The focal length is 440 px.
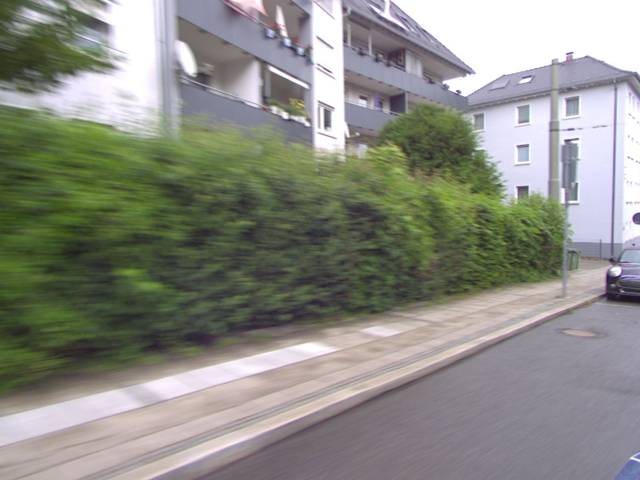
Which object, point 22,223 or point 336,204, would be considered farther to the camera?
point 336,204

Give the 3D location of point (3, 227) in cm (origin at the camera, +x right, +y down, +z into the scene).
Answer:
(-277, -11, 366)

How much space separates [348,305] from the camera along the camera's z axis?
25.2 feet

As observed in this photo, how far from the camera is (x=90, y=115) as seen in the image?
14.0 ft

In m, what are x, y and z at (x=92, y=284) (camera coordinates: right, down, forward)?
(-2.30, 0.43, 4.26)

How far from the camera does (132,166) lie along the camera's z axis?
4.38 meters

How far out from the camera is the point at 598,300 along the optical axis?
1143cm

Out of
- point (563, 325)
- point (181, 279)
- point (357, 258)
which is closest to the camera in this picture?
point (181, 279)

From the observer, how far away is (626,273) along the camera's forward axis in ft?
38.9

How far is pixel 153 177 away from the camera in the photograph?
182 inches

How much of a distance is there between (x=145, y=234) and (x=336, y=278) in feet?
11.9

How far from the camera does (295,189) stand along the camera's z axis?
6.08 m

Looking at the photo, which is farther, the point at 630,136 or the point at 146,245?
the point at 630,136

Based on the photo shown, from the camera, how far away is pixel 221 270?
5.46 meters

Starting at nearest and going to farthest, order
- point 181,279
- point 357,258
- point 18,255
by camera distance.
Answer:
1. point 18,255
2. point 181,279
3. point 357,258

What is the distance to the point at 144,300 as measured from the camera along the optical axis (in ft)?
14.9

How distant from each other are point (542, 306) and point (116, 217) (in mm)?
8528

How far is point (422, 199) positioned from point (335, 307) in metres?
2.93

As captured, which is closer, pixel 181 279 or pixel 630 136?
pixel 181 279

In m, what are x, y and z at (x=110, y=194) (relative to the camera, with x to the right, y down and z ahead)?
(-2.05, -0.43, 4.15)

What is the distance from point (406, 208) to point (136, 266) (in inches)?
192

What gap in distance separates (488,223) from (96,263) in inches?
397

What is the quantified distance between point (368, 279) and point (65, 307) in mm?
4992
